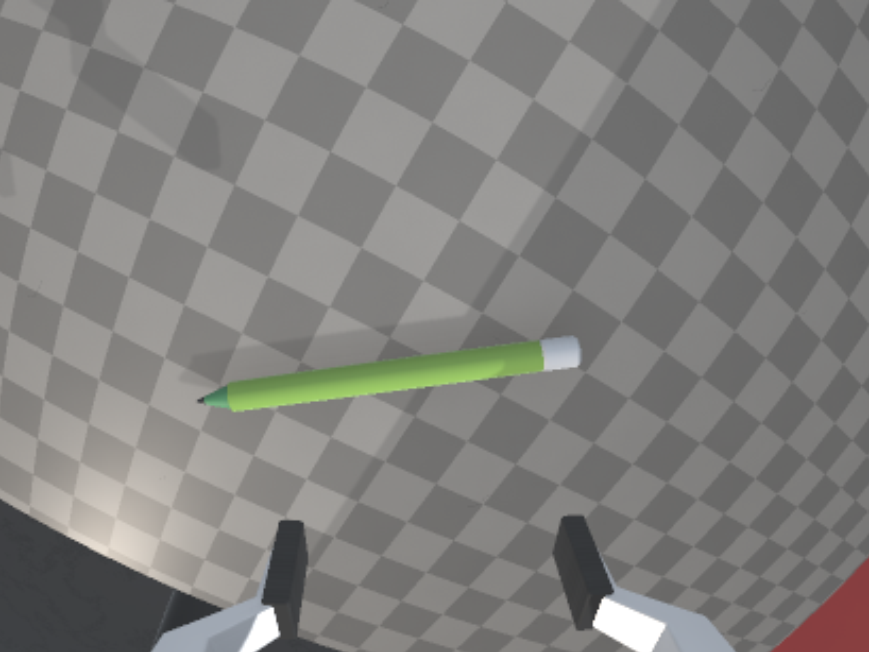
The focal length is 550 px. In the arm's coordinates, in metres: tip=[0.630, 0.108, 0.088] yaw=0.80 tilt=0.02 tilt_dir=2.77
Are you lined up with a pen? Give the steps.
Pen: at (398, 374)
Going straight down, the gripper lands at: (420, 399)
Error right in the picture ≈ -0.007 m
Error up in the picture ≈ 0.014 m
Picture right, in the arm's axes = (cos(yaw), sin(yaw)) = (cos(0.80), sin(0.80)) = (0.697, 0.717)
Picture up, in the arm's axes = (-sin(yaw), cos(yaw)) = (-0.717, 0.697)
Move = error right × picture right + error up × picture up = -0.007 × (0.697, 0.717) + 0.014 × (-0.717, 0.697) = (-0.015, 0.005) m
Target = tip + move = (0.630, 0.108) + (-0.015, 0.005) = (0.615, 0.113) m
Length of the move = √((-0.015)² + 0.005²) = 0.016 m
Lined up (within 0.02 m)? 0.016 < 0.02, so yes
